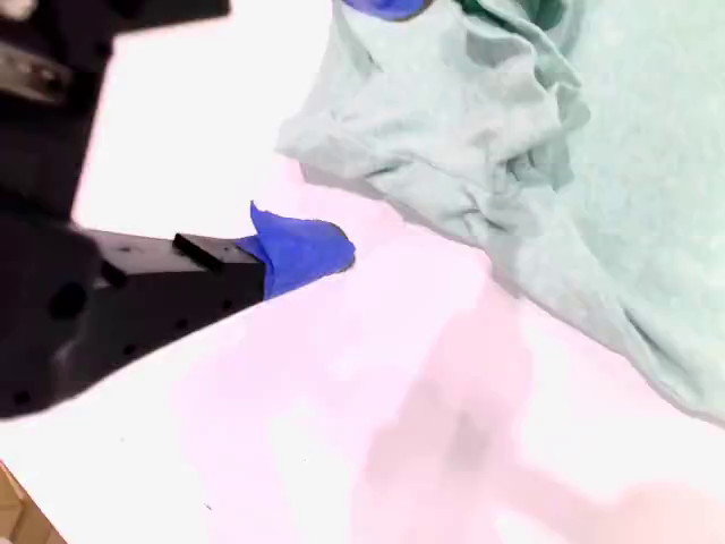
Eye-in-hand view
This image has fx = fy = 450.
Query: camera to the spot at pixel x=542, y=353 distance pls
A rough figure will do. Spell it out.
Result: fourteen centimetres
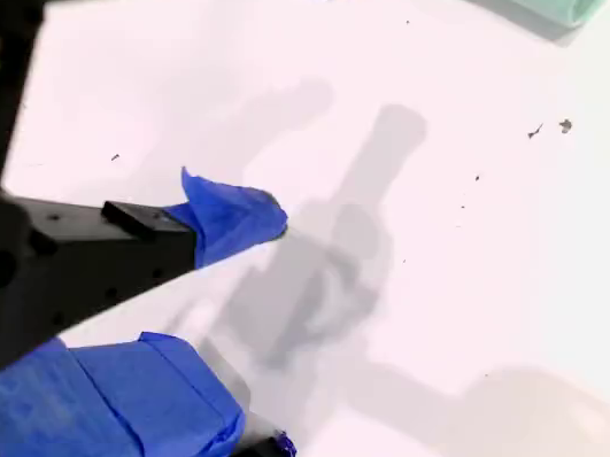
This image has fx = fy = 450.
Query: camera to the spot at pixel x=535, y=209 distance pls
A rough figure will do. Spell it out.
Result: twelve centimetres
